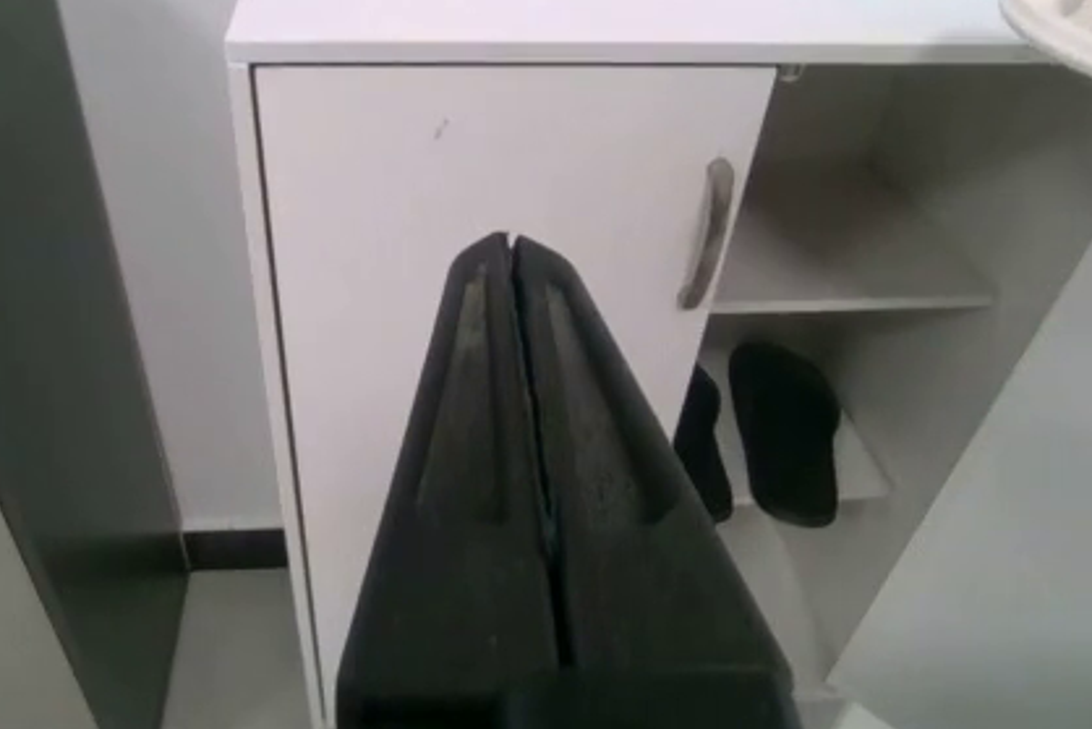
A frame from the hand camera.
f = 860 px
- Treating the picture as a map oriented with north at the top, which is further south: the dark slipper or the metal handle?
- the dark slipper
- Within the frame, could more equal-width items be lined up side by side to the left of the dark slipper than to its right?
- yes
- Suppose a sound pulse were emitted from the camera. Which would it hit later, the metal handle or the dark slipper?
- the dark slipper
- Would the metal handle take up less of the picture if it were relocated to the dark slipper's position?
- yes
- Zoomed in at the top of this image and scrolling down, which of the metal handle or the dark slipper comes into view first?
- the metal handle
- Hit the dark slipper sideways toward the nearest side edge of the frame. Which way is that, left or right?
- right
